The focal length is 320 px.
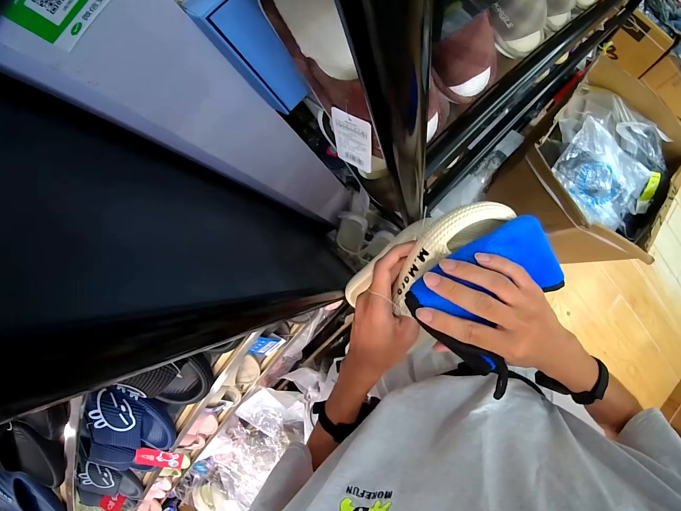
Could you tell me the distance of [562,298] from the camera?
52.84 inches

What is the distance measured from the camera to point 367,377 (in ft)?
1.149

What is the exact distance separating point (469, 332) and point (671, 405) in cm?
224.1

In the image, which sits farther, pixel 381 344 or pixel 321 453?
pixel 321 453

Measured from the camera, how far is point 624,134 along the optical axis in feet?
1.917

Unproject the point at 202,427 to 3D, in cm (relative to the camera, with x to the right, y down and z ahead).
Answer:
(-37.0, 40.8, 65.6)

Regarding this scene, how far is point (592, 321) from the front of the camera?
1.248 m

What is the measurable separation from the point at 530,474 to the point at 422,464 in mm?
106

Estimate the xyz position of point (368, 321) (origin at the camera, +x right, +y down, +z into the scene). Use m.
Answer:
(0.028, 0.068, 0.323)

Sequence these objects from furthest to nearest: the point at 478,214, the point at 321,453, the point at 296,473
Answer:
the point at 321,453 → the point at 296,473 → the point at 478,214

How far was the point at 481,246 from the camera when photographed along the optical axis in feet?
0.883

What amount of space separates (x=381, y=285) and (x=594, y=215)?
76.9 cm

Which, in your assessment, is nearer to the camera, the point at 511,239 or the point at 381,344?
the point at 511,239

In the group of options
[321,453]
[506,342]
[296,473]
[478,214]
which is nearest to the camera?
[506,342]

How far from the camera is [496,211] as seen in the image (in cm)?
28.2

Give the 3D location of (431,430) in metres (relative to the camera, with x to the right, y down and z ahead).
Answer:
(0.092, 0.192, 0.298)

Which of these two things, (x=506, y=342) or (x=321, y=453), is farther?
(x=321, y=453)

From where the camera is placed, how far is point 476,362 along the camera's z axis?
0.868 feet

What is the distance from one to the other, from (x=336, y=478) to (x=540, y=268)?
0.912 feet

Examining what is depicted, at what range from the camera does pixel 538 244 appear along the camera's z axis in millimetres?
259

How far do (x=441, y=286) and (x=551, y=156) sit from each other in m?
0.781

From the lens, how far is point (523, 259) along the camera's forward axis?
0.259 metres

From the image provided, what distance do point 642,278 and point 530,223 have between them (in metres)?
1.784
